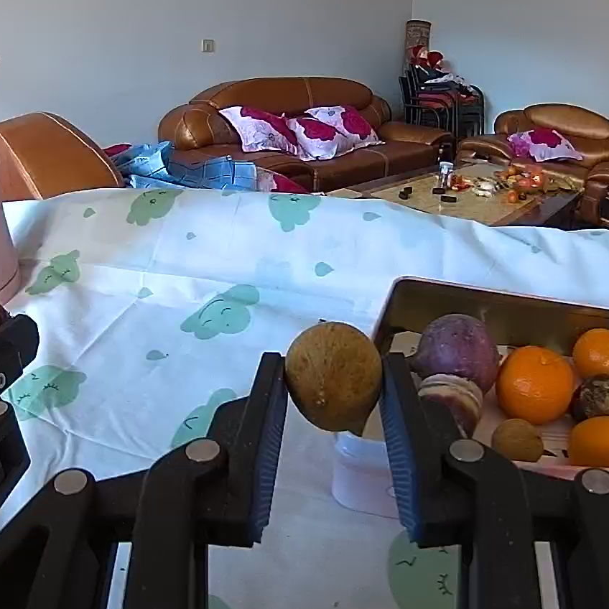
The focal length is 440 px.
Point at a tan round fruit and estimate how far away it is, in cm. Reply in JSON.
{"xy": [332, 384], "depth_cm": 10.6}
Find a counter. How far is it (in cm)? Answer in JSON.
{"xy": [179, 275], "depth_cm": 35.4}
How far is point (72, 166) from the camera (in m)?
1.13
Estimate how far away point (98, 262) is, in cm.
36.2
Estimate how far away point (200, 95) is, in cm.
271.5
